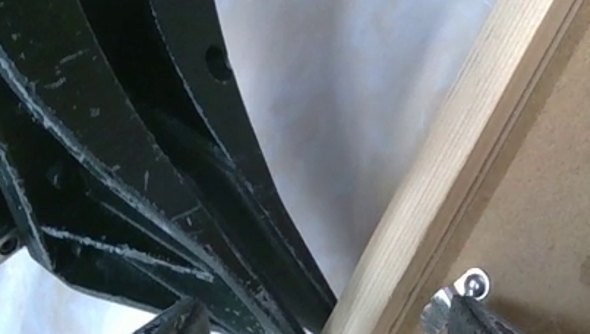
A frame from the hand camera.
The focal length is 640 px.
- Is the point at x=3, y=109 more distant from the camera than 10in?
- No.
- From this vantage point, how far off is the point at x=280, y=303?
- In this image, the depth of the point at x=280, y=303 is roughly 16.0cm.
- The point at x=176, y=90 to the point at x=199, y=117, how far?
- The distance separating the point at x=176, y=90 and the point at x=199, y=117 is roughly 0.9cm.
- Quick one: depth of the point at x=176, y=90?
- Relative to the camera, the point at x=176, y=90 sits at a depth of 16.0cm.
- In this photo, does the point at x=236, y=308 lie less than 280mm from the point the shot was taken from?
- Yes.
